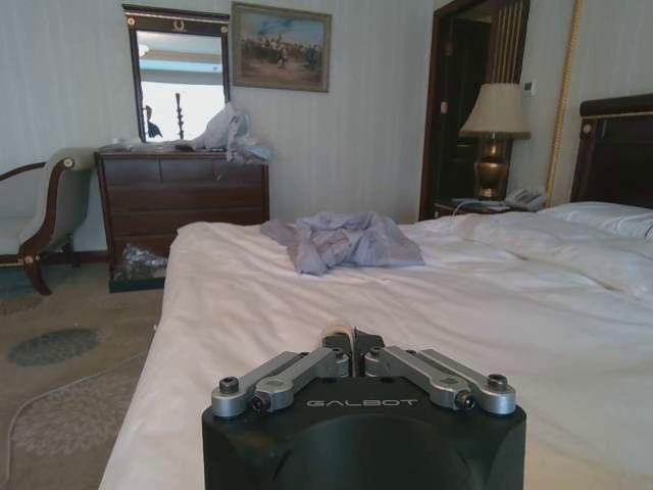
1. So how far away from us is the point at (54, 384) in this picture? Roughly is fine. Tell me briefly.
Depth: 1.6 metres.
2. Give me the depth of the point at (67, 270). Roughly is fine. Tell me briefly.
Approximately 3.0 metres.
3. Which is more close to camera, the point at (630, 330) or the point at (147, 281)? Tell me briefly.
Should be the point at (630, 330).
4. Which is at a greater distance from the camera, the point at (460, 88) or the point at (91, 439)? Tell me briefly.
The point at (460, 88).
